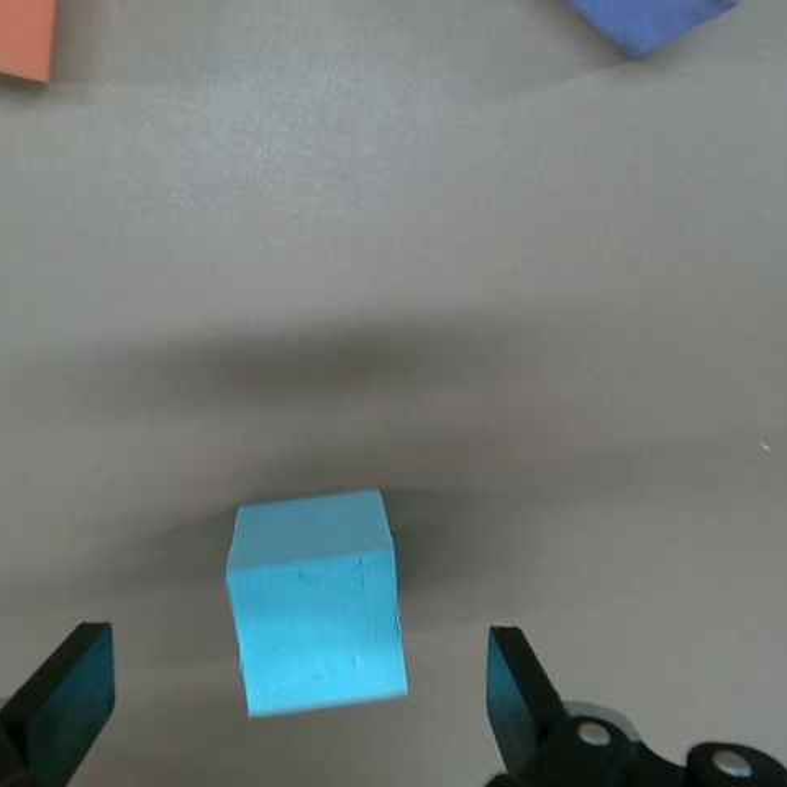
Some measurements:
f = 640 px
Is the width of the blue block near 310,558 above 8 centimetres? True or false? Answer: false
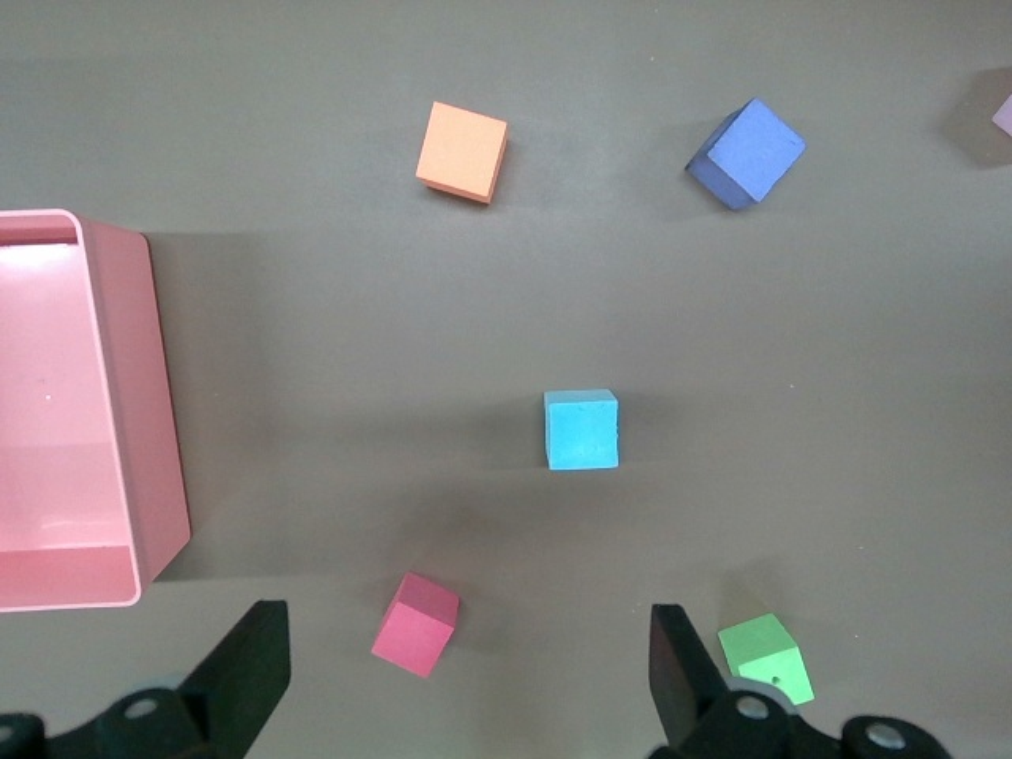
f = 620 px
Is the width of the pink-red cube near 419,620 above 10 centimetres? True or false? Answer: false
